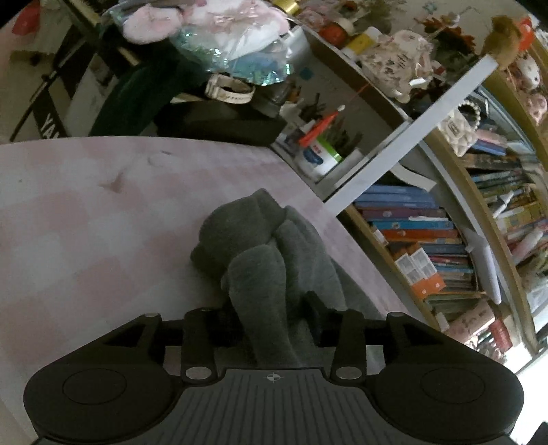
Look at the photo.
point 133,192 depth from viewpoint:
0.16m
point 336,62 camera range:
0.60m
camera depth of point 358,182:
0.54m
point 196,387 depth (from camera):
0.05m
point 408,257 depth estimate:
0.57m
